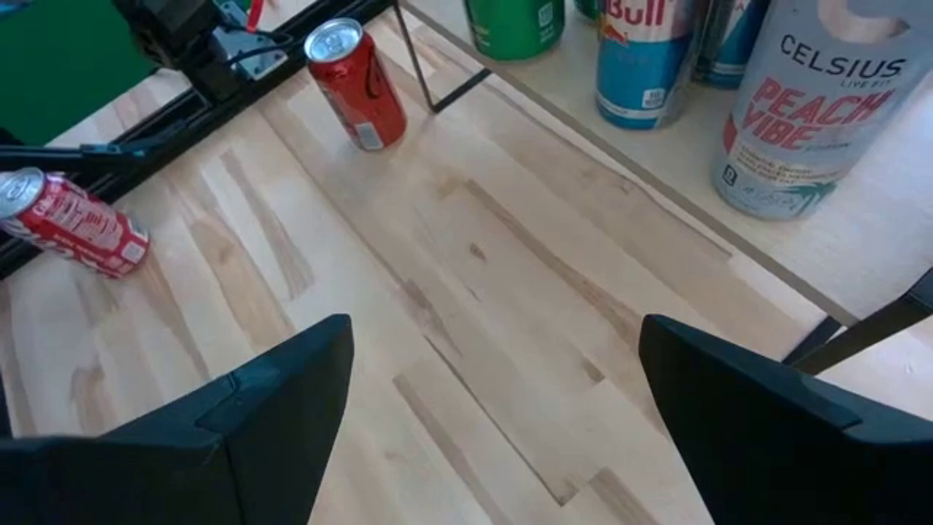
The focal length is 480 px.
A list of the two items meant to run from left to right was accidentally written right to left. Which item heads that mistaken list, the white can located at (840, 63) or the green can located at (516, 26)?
The white can
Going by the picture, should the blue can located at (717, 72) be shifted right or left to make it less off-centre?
Left
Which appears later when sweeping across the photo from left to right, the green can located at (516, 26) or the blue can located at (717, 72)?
The blue can
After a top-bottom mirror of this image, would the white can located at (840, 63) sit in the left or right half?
Right
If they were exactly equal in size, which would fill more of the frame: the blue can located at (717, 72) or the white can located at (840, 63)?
The white can
